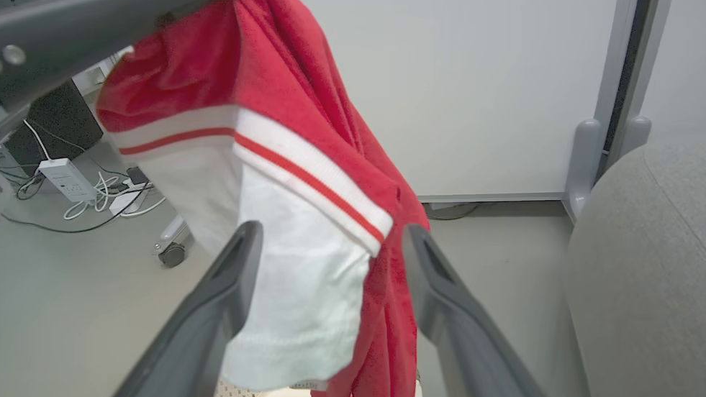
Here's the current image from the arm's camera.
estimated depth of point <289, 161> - 11.7 cm
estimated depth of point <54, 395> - 61.7 cm
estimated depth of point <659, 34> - 56.4 cm
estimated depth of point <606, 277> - 37.5 cm
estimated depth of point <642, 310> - 30.2 cm
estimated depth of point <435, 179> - 79.5 cm
